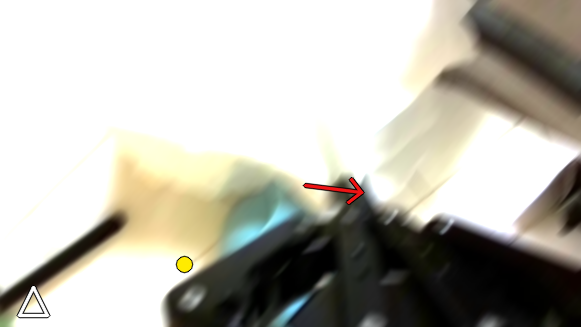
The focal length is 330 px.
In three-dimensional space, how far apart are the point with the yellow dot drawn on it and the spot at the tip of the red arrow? 175 mm
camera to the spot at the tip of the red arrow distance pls 151 mm
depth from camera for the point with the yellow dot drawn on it 264 mm
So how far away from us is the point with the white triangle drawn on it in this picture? 244 mm
